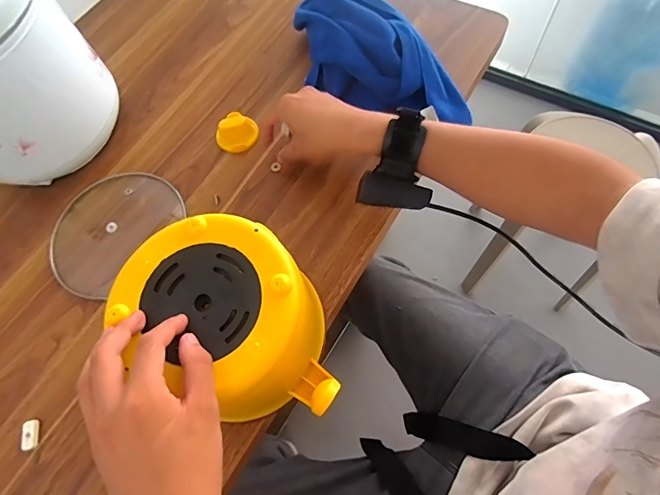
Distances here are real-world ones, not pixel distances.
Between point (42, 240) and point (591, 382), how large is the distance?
70.8 centimetres

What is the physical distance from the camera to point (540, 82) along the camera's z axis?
1.388 m

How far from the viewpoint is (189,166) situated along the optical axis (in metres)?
0.519

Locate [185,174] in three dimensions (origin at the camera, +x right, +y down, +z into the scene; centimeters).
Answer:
(-18.2, -9.3, 51.6)

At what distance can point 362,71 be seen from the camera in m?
0.487

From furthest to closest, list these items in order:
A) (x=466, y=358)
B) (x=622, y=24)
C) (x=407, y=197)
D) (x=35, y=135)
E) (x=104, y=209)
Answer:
(x=622, y=24)
(x=466, y=358)
(x=104, y=209)
(x=35, y=135)
(x=407, y=197)

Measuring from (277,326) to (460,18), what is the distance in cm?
54.4

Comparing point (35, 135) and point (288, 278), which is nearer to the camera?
point (288, 278)

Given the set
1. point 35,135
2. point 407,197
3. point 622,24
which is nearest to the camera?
point 407,197

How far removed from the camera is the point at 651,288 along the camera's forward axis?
0.287 m

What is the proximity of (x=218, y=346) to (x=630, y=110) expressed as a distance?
1.490 meters

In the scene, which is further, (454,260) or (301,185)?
(454,260)

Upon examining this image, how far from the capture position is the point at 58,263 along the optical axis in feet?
1.561

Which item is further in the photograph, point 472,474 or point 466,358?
point 466,358

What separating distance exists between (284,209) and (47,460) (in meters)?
0.341

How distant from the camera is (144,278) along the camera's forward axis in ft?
1.096

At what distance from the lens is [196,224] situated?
1.128 ft

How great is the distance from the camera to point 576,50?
123.3 centimetres

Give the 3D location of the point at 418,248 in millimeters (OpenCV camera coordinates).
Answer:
(254, 3, 1168)

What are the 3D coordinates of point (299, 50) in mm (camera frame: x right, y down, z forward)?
(-42, -279, 570)

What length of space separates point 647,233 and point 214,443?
325 mm

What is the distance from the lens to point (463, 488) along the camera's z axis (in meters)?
0.463

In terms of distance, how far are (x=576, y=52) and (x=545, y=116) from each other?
62.9 centimetres
